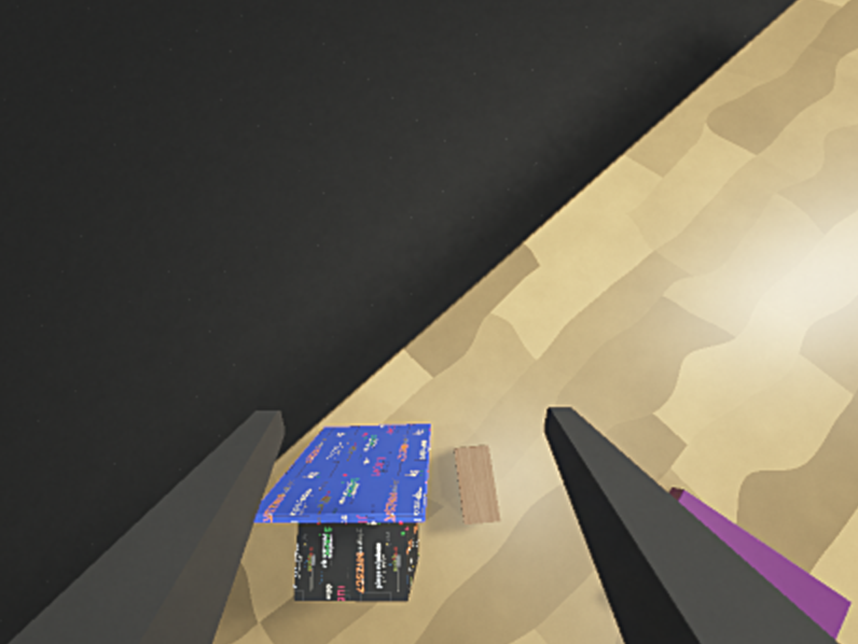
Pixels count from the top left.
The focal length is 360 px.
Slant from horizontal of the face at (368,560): 0°
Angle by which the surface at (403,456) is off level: 67°
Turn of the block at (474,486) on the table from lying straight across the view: 83°
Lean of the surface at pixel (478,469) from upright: 90°
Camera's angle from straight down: 18°
